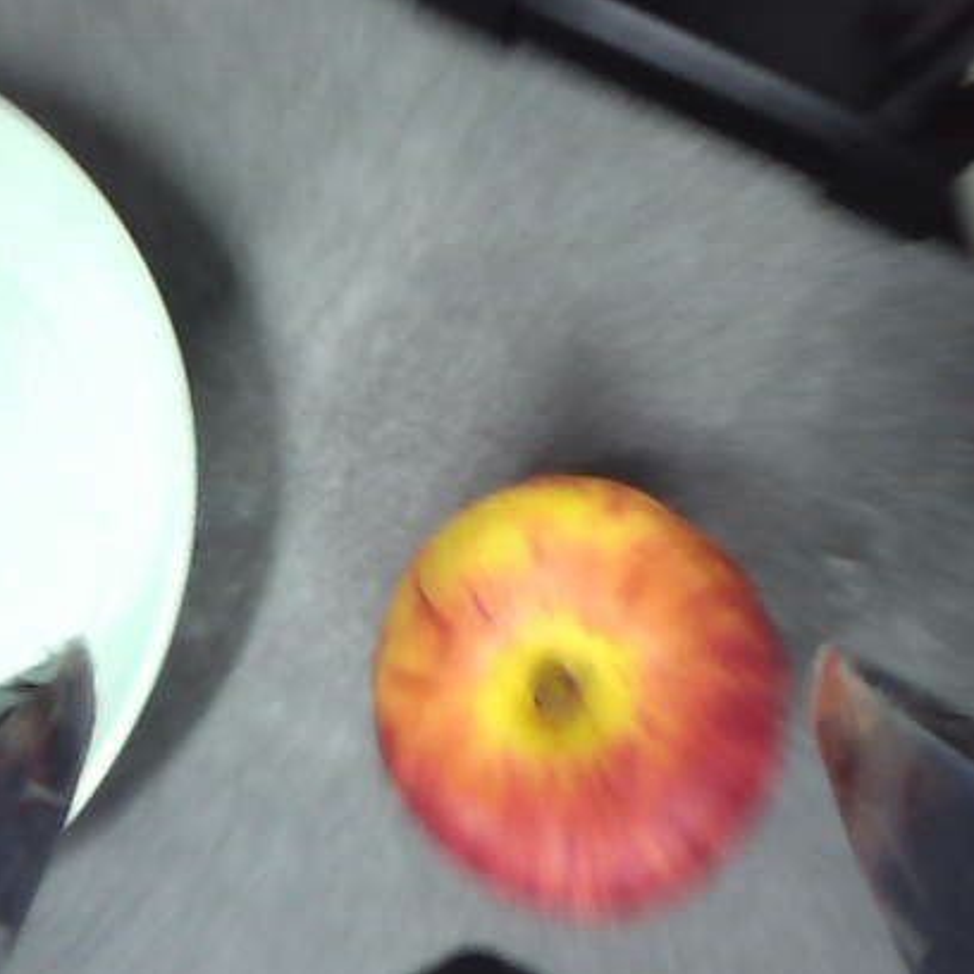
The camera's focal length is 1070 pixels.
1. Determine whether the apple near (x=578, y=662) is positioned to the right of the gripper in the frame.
yep
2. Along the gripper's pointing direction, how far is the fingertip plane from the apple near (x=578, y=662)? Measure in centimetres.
2.9cm from the fingertips.
